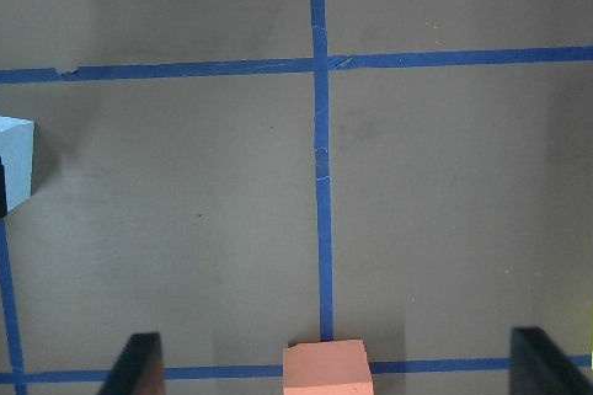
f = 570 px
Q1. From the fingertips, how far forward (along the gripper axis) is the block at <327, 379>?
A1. approx. 8.5 in

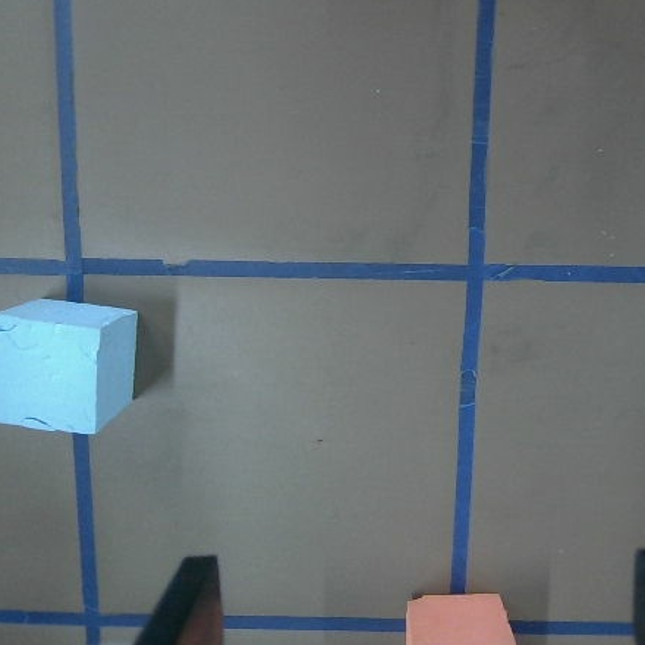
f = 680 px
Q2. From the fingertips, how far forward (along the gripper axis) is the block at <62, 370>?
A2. approx. 8.2 in

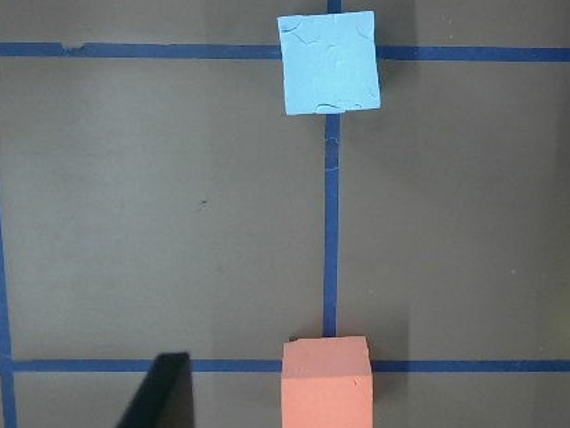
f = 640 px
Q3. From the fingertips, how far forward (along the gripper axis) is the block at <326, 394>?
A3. approx. 9.8 in

